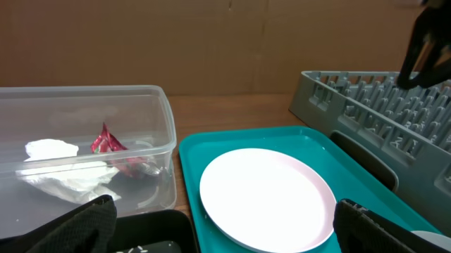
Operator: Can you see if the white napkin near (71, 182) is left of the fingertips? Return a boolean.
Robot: true
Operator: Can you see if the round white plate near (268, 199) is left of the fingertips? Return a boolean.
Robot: false
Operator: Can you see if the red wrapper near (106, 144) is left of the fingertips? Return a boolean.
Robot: true
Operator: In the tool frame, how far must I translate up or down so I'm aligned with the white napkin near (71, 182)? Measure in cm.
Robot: down: 10.4 centimeters
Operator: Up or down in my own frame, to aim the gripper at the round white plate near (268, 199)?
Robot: down
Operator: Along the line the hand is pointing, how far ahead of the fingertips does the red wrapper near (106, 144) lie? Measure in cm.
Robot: about 23.1 centimeters
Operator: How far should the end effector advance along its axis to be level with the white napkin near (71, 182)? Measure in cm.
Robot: about 14.1 centimeters
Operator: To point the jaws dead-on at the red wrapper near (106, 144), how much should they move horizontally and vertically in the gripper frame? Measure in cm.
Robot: left: 18.4 centimeters, down: 10.5 centimeters
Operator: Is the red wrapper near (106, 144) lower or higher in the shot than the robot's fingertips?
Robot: higher
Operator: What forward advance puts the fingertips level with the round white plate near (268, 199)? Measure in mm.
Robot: about 173 millimeters
